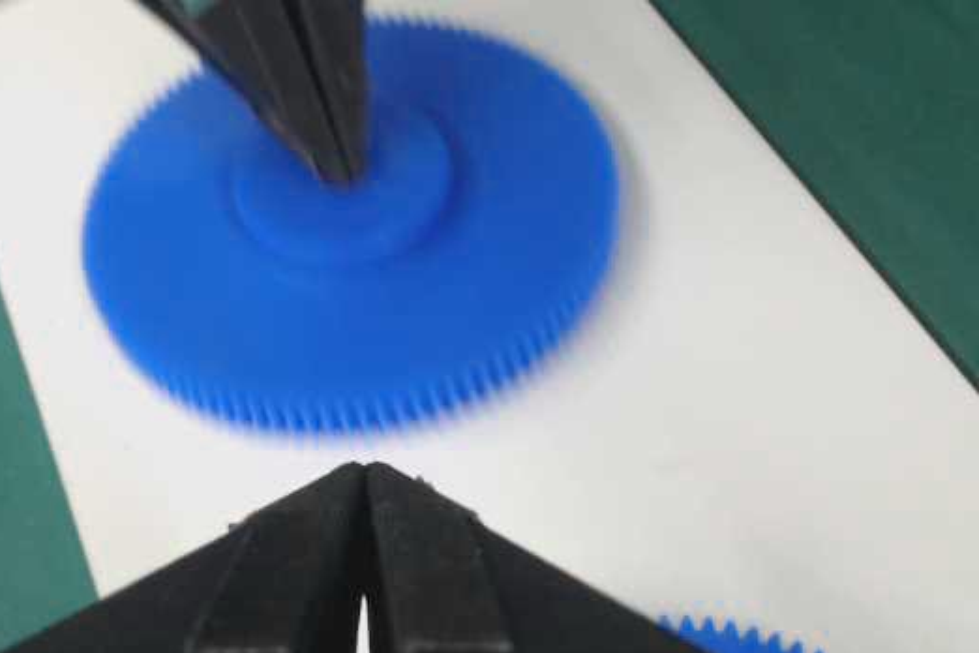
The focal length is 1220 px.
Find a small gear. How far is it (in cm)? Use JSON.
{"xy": [286, 301], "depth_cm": 32.8}
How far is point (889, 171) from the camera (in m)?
0.349
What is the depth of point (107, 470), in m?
0.329
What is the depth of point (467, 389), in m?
0.316
